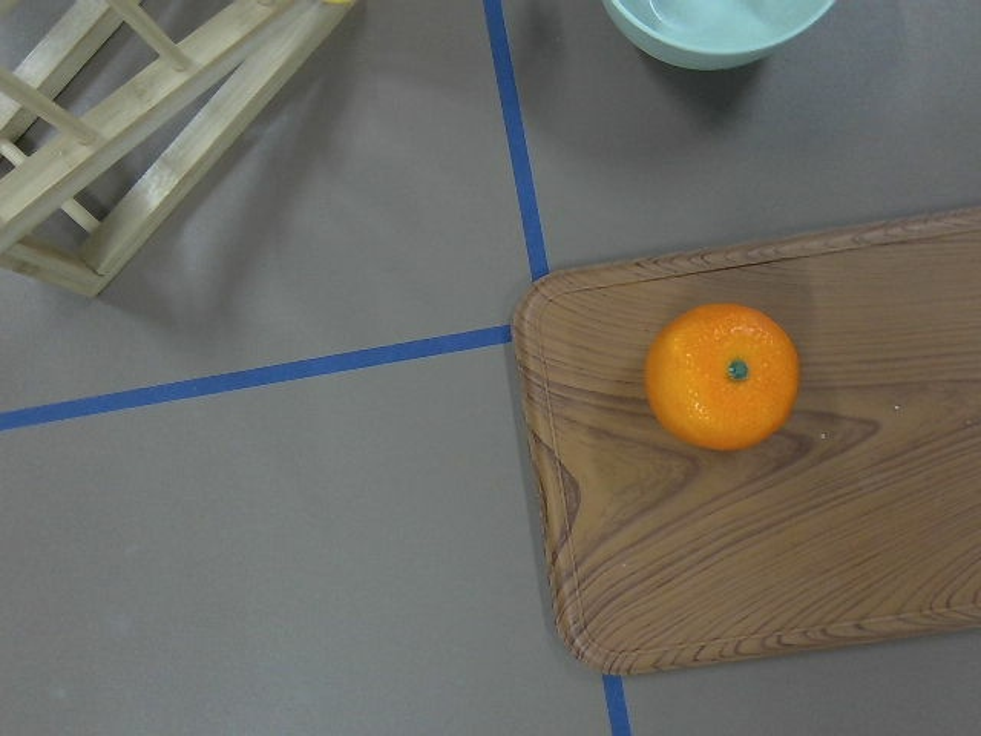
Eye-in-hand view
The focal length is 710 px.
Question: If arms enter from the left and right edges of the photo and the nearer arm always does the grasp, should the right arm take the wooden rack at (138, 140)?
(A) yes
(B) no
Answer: (B)

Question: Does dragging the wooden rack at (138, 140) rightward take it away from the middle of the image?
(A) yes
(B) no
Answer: (B)

